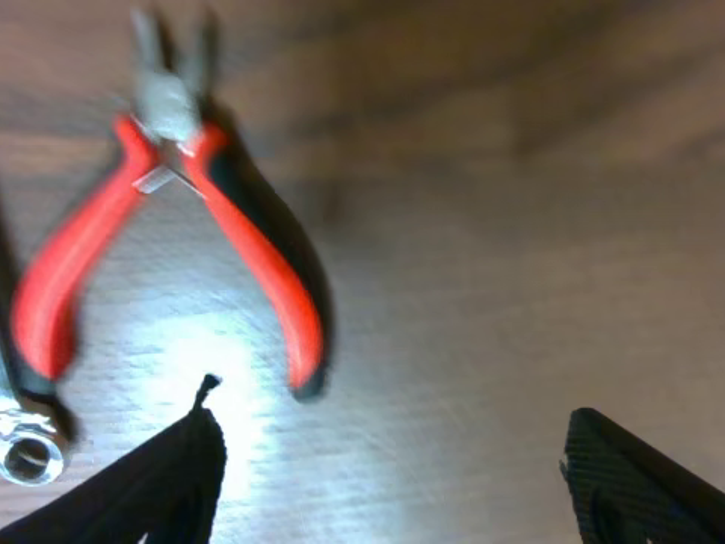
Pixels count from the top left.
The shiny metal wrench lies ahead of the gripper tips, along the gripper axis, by 39 mm.
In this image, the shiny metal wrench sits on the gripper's left.
